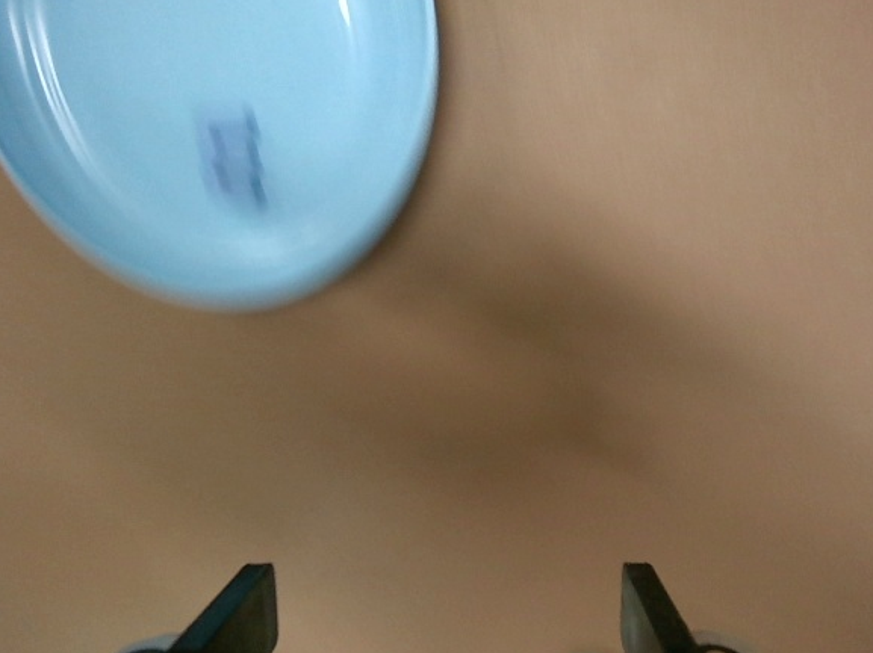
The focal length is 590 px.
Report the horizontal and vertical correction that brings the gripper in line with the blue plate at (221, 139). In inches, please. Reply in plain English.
Approximately 4.0 inches left and 5.7 inches up.
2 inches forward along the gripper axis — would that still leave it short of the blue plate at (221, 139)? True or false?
True
